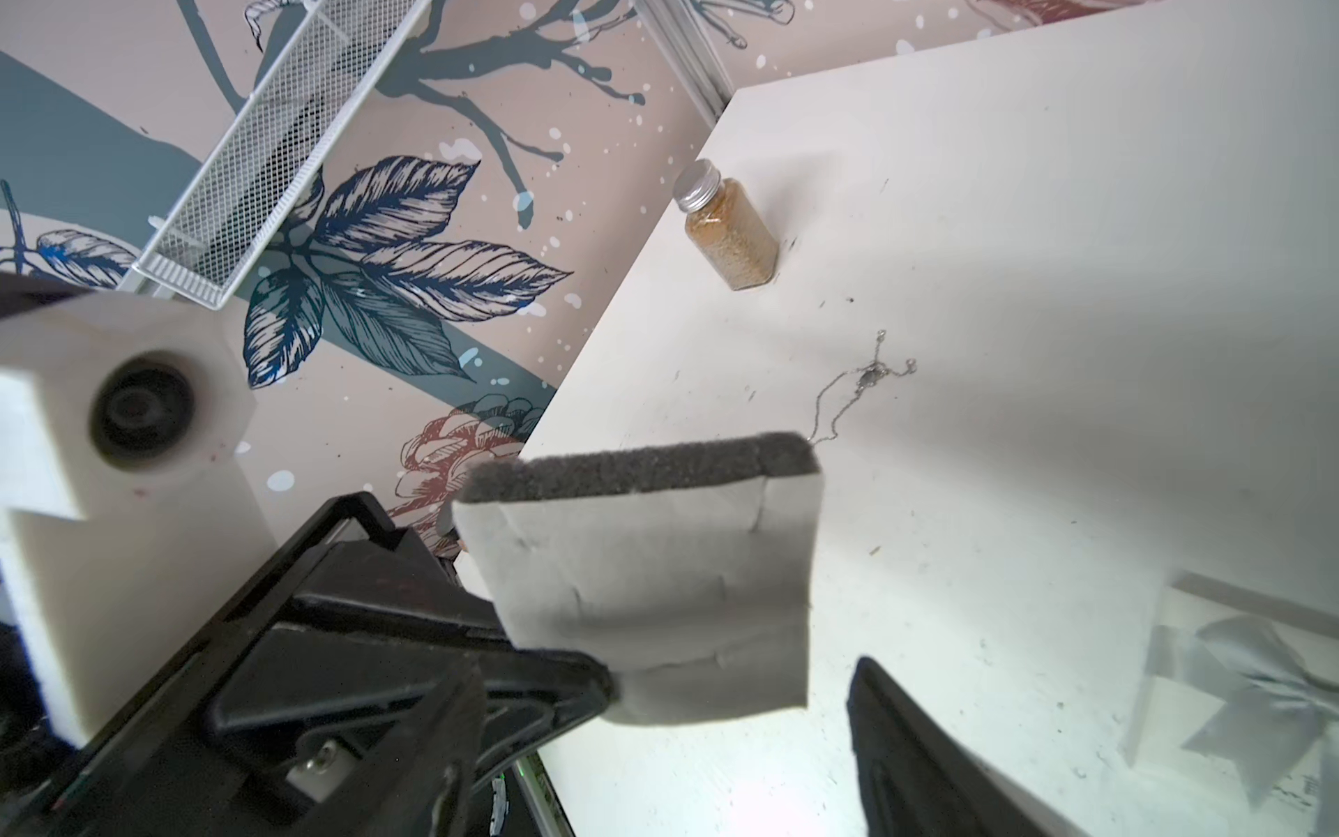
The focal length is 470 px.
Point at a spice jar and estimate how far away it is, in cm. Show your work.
Pixel: (728, 231)
Opposite edges: (688, 169), (762, 285)
Span in pixels = √((762 − 688)² + (285 − 169)²) = 138 px
True span ≈ 11.9 cm
Depth = focal length × true span ÷ span in pixels = 470 × 11.9 ÷ 138 = 40.5 cm
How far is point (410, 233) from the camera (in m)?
0.524
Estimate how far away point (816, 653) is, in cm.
30.0
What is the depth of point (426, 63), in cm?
48.8
